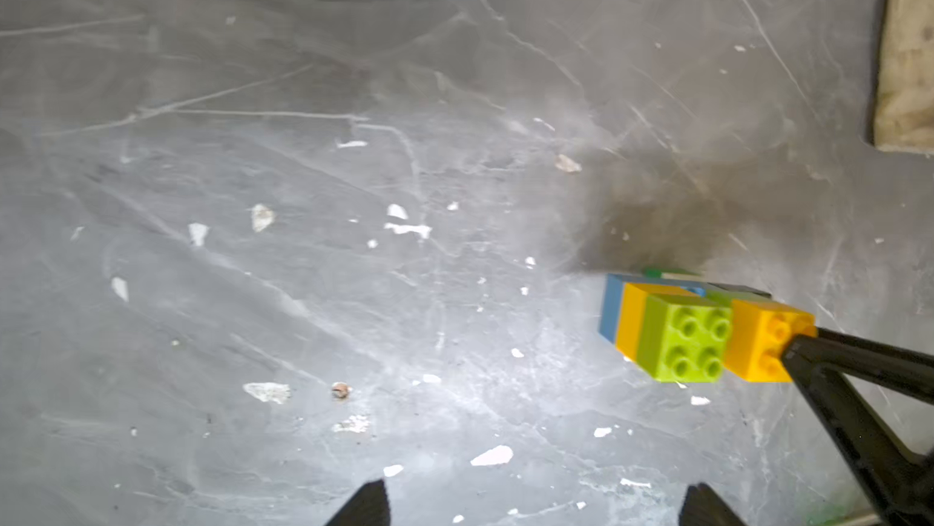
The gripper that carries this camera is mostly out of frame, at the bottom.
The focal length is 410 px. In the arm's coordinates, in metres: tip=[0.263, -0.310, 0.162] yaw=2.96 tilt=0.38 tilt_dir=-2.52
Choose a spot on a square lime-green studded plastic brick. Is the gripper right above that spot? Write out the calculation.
Square lime-green studded plastic brick: at (684, 323)
Where the gripper would land: (458, 318)
Error right in the picture ≈ 0.091 m
Error up in the picture ≈ 0.015 m
Picture right, in the arm's axes = (cos(yaw), sin(yaw)) = (cos(2.96), sin(2.96)) = (-0.984, 0.181)
Picture up, in the arm's axes = (-sin(yaw), cos(yaw)) = (-0.181, -0.984)
Move = error right · picture right + error up · picture up = 0.091 · (-0.984, 0.181) + 0.015 · (-0.181, -0.984) = (-0.092, 0.002) m
New position = tip + move = (0.263, -0.310) + (-0.092, 0.002) = (0.171, -0.308) m
Length of the move = √((-0.092)² + 0.002²) = 0.092 m
Lined up (within 0.02 m)? 0.092 ≥ 0.02, so no
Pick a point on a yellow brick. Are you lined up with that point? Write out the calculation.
Yellow brick: at (765, 323)
Where the gripper would land: (458, 318)
Error right in the picture ≈ 0.124 m
Error up in the picture ≈ 0.015 m
Picture right, in the arm's axes = (cos(yaw), sin(yaw)) = (cos(2.96), sin(2.96)) = (-0.984, 0.181)
Picture up, in the arm's axes = (-sin(yaw), cos(yaw)) = (-0.181, -0.984)
Move = error right · picture right + error up · picture up = 0.124 · (-0.984, 0.181) + 0.015 · (-0.181, -0.984) = (-0.125, 0.008) m
New position = tip + move = (0.263, -0.310) + (-0.125, 0.008) = (0.138, -0.302) m
Length of the move = √((-0.125)² + 0.008²) = 0.125 m
Lined up (within 0.02 m)? 0.125 ≥ 0.02, so no
